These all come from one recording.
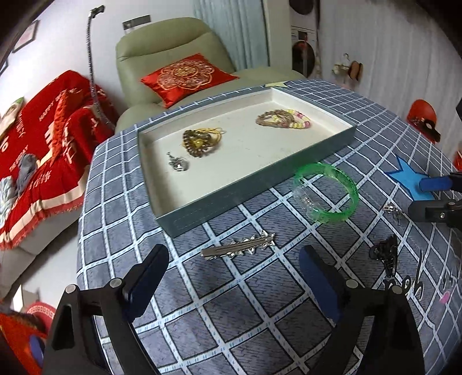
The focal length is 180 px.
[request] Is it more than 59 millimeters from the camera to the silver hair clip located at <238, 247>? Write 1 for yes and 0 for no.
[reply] 1
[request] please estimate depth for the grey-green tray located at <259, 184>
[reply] 172 millimeters.
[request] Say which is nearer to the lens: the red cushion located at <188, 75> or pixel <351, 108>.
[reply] Pixel <351, 108>.
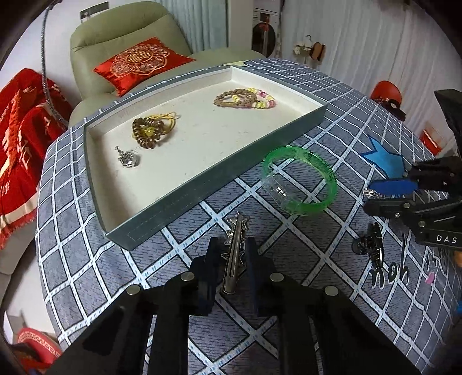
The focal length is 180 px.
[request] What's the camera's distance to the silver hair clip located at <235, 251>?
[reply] 120 millimeters.
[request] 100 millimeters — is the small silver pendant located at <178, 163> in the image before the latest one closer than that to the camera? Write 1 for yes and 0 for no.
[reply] 0
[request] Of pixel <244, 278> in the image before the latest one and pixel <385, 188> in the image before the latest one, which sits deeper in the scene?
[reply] Pixel <385, 188> in the image before the latest one.
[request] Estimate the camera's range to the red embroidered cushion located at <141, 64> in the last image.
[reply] 572 millimeters.
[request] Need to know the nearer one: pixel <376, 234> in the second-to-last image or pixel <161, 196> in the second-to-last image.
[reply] Pixel <376, 234> in the second-to-last image.
